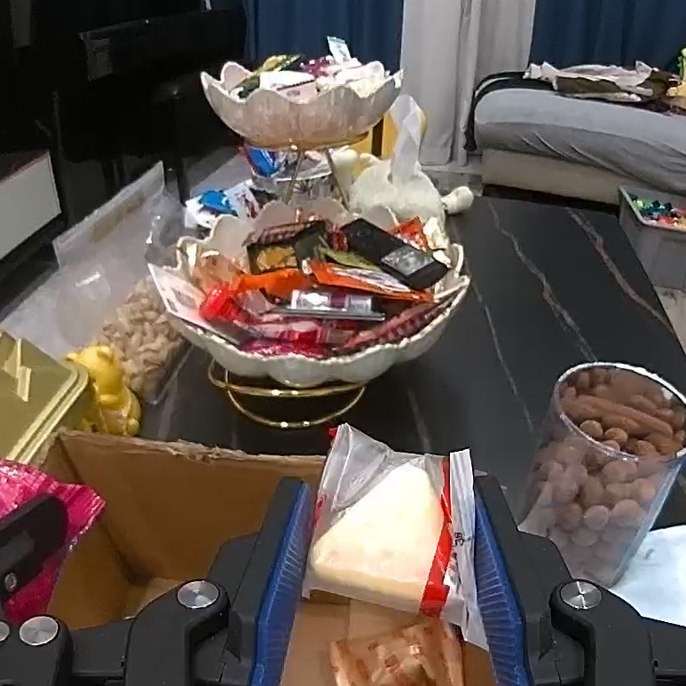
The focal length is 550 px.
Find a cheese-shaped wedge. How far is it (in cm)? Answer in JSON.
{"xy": [376, 552], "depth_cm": 11.0}
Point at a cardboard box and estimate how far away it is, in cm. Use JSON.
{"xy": [179, 500], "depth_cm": 27.6}
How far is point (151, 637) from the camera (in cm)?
6.3
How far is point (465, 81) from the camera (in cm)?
222.6
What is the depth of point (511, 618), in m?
0.073
